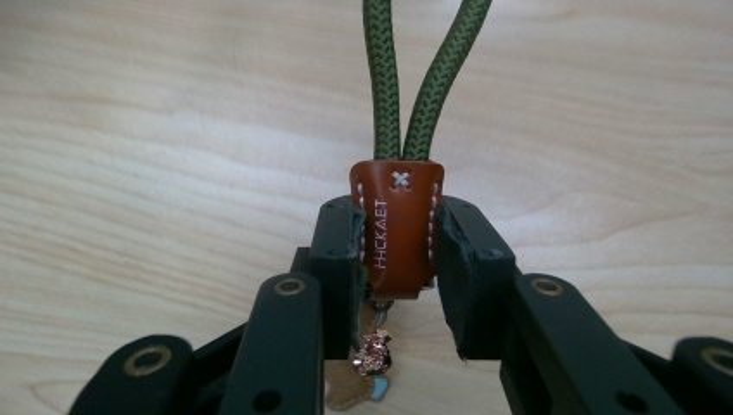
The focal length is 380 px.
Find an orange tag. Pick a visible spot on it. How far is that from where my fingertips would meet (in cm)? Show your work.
Where the fingertips would meet: pixel (395, 229), depth ≈ 11.2 cm
Orange tag: pixel (395, 185), depth ≈ 9.2 cm
Ahead = object depth - fingertip depth = 9.2 - 11.2 = -2.0 cm
Right of the fingertips ≈ -0.2 cm
Down from the fingertips ≈ -1.2 cm
Total distance = sqrt(ahead^2 + right^2 + down^2) = sqrt((-2.0)^2 + (-0.2)^2 + (-1.2)^2) = 2.3 cm
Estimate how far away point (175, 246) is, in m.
0.164
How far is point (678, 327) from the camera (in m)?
0.161
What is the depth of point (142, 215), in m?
0.167
